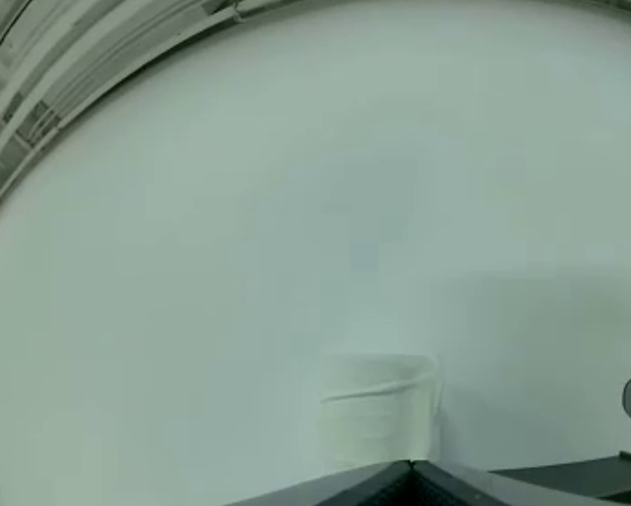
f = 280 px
### Which is at a greater distance from the camera, the point at (x=352, y=126) or the point at (x=598, y=218)?
point at (x=352, y=126)

### Depth estimate for the point at (x=160, y=453), please. Measure in centimeters. Number only.
29.6

### How far would I have to move to get from the point at (x=598, y=218) to the point at (x=479, y=311) in a straight line? Measure in centimeters. Number only.
21.8

